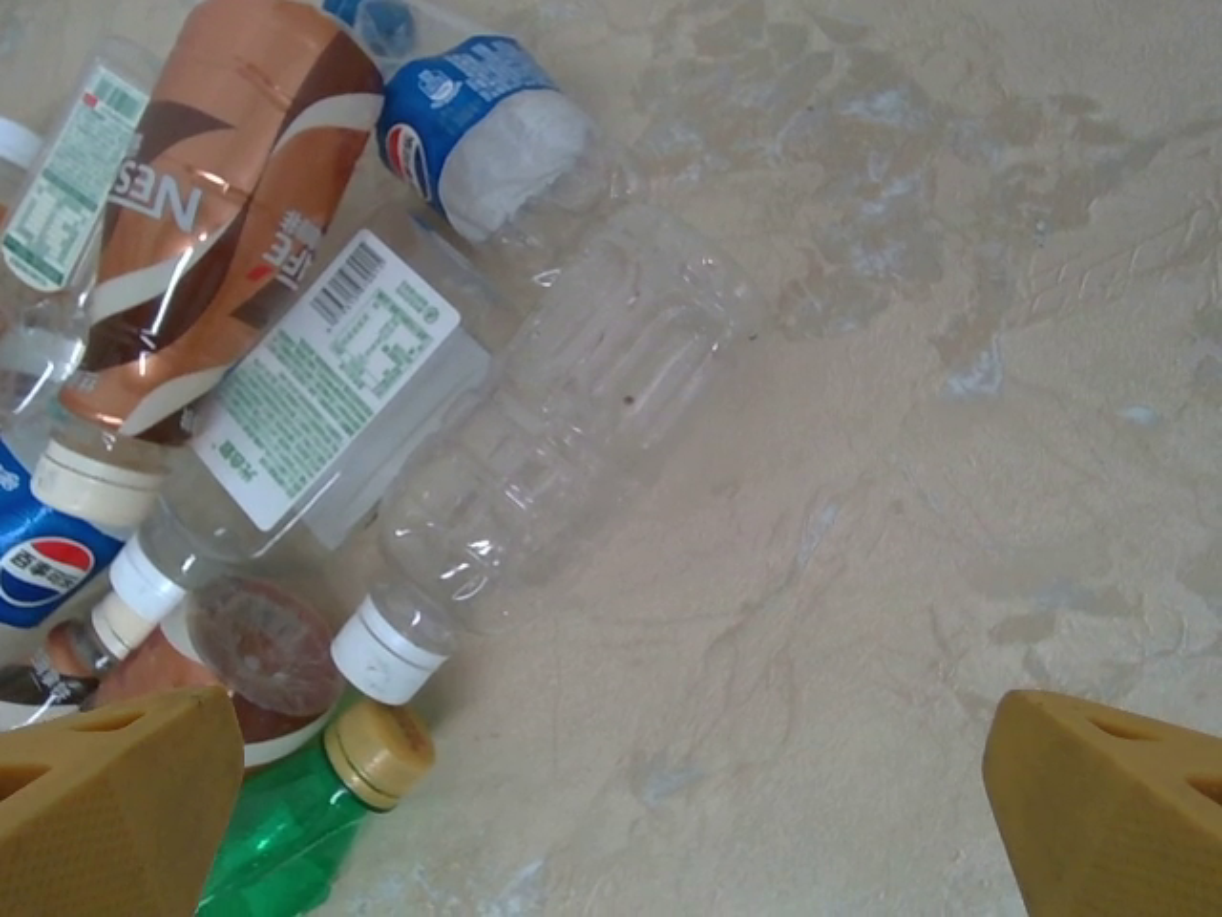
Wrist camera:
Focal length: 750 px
**Question:** If you crop this photo a little at a time from the bottom edge, which of the green bottle at (298,812) or the brown bottle at (256,123) gets cut off first?
**Answer:** the green bottle

**Question:** Sharing only one half of the picture, left or right, which half would mostly show the brown bottle at (256,123)?
**Answer:** left

**Question:** Does the green bottle at (298,812) come before or after the image centre in a right-to-left scan?
**Answer:** after

**Question:** Cropping away the lower part of the picture bit by bit, which of the brown bottle at (256,123) or the green bottle at (298,812) is the last to remain?
**Answer:** the brown bottle

